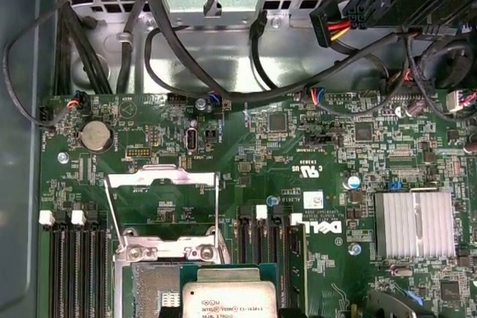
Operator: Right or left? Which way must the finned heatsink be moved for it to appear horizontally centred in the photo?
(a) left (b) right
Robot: a
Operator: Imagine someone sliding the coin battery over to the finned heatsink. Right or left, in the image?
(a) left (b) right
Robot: b
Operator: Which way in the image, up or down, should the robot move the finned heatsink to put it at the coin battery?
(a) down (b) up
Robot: b
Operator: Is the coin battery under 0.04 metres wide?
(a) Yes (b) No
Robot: a
